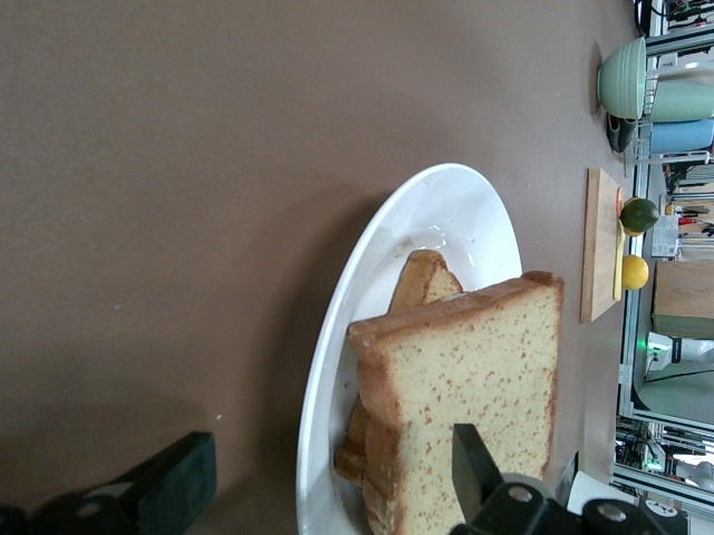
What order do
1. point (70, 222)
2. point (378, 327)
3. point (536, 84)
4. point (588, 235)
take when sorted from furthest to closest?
point (588, 235) → point (536, 84) → point (378, 327) → point (70, 222)

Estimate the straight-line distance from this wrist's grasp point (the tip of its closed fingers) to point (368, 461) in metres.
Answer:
0.017

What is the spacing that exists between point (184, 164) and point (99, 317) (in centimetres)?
5.0

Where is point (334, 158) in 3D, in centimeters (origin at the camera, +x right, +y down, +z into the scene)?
(-1.1, -4.8, 18.3)

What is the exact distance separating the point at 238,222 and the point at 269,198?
0.016 m

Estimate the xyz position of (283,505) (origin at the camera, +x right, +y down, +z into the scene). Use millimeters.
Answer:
(-30, 92, 169)

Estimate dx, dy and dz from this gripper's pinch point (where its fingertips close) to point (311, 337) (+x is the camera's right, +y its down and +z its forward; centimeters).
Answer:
(-1.0, -3.6, 1.4)

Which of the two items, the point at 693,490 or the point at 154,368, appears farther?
the point at 693,490

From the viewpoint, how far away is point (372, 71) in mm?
201

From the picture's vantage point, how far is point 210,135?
0.443 ft

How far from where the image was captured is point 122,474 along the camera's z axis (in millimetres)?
119

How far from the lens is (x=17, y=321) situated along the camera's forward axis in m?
0.098

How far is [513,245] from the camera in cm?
27.1

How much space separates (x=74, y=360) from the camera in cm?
10.7

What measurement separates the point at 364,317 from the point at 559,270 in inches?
16.62

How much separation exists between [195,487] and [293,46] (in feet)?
0.515

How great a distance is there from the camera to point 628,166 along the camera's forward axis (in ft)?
3.307

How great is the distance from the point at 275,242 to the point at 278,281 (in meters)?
0.015

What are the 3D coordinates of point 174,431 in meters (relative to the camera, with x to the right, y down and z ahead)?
(-0.056, 0.048, 0.130)

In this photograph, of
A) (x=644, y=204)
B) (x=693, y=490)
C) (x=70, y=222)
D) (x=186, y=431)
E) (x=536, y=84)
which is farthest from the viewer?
(x=693, y=490)

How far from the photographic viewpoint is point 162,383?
127mm

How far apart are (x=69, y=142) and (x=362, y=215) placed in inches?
4.74

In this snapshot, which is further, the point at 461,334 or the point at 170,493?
the point at 461,334

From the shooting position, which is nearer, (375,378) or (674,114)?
(375,378)

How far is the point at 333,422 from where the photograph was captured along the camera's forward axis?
176 mm

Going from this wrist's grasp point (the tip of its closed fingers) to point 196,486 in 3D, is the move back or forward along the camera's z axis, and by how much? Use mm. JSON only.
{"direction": "back", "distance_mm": 30}

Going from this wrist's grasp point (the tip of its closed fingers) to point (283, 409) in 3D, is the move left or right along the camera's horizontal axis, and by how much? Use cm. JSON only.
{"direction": "left", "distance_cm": 1.9}
